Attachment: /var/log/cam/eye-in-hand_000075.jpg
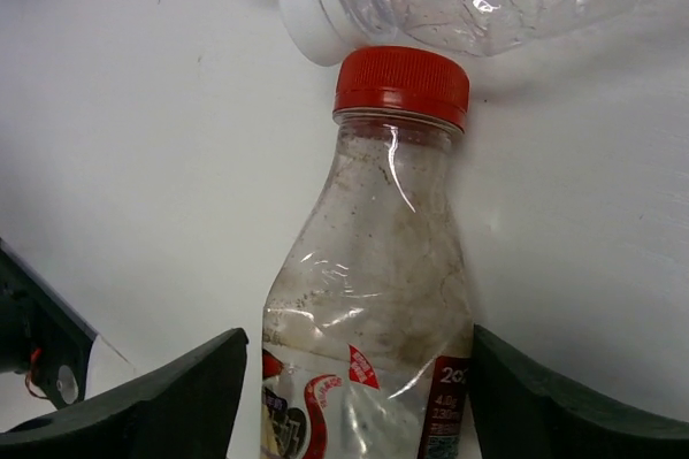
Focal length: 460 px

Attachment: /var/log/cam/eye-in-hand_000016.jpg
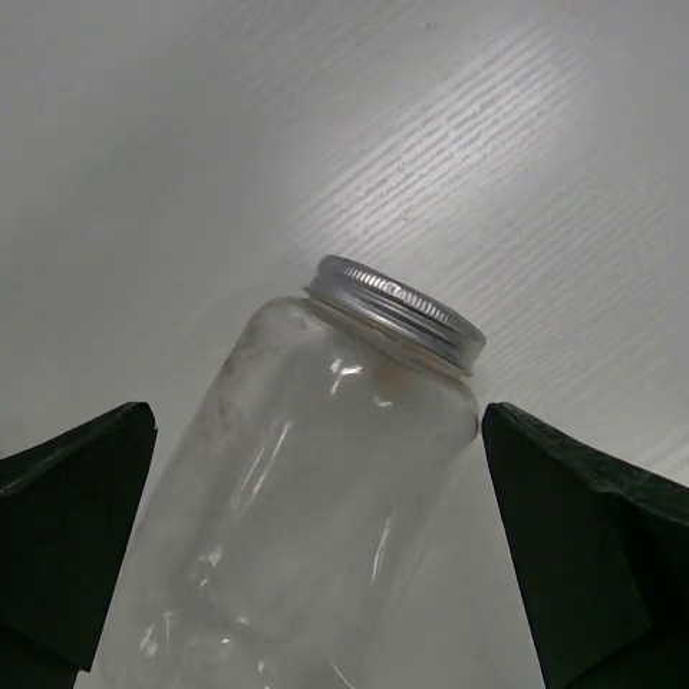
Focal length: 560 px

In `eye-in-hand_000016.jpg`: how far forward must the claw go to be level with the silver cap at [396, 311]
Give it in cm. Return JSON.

{"answer_cm": 2}

